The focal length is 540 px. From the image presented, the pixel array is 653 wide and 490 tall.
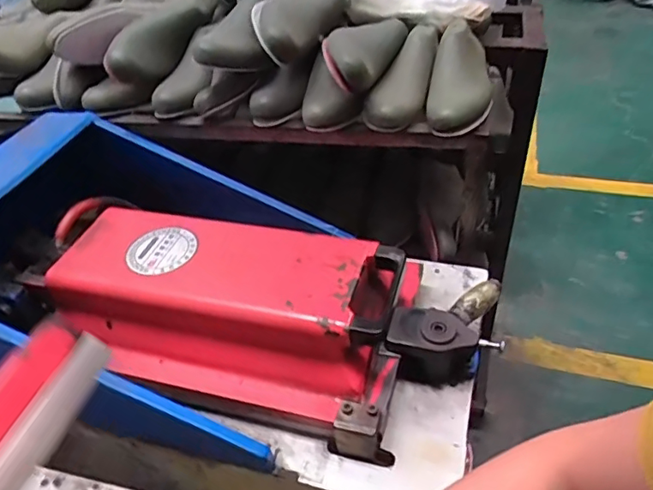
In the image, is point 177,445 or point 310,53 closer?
point 177,445

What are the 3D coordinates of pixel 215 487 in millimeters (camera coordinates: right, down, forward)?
(-143, 313, 698)

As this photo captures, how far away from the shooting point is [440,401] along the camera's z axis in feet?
2.238

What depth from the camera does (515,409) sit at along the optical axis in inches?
62.23

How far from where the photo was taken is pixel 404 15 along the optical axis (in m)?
0.940

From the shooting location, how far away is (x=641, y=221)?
2265 millimetres

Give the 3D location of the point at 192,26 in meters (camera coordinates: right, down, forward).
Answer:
(-0.233, -0.381, 0.941)

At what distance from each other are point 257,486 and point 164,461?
0.417 feet

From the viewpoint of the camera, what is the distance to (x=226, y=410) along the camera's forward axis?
2.222ft

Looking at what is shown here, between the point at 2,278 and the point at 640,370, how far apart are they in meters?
1.725

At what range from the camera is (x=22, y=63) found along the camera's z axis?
3.006 feet

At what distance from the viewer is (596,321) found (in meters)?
1.889

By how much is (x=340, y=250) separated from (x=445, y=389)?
0.733ft

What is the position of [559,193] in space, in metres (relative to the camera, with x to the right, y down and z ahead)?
(1.038, -0.231, 2.416)

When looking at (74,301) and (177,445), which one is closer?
(177,445)

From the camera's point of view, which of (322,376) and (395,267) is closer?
(322,376)

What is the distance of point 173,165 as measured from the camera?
89.4 cm

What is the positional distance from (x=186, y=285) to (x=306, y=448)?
249 mm

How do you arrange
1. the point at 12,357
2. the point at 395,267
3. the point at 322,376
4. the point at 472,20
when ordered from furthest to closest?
the point at 472,20 > the point at 395,267 > the point at 322,376 > the point at 12,357

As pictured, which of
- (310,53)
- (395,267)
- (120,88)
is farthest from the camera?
(120,88)

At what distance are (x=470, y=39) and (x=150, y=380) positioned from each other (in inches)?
28.19

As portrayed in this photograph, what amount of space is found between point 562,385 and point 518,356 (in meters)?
0.162

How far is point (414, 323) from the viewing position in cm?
68.3
